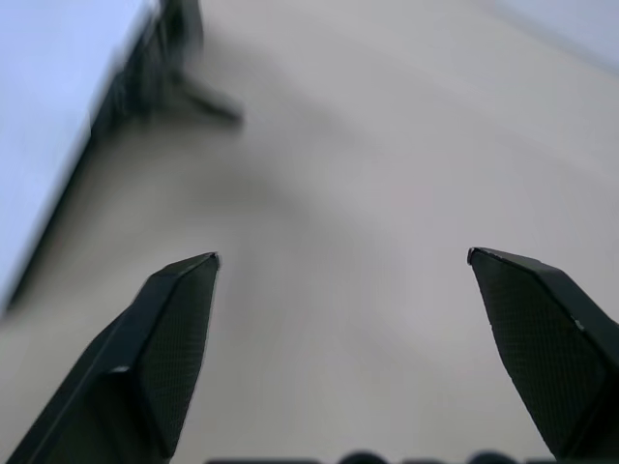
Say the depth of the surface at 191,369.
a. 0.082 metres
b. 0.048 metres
a. 0.082 metres
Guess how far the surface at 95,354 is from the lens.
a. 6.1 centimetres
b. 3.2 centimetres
a. 6.1 centimetres
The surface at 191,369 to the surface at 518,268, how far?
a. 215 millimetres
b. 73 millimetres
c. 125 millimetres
b. 73 millimetres
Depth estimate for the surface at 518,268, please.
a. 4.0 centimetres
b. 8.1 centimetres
b. 8.1 centimetres
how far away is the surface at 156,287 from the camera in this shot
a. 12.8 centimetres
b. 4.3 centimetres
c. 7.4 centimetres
c. 7.4 centimetres
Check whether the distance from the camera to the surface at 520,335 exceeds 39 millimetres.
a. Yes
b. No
a. Yes
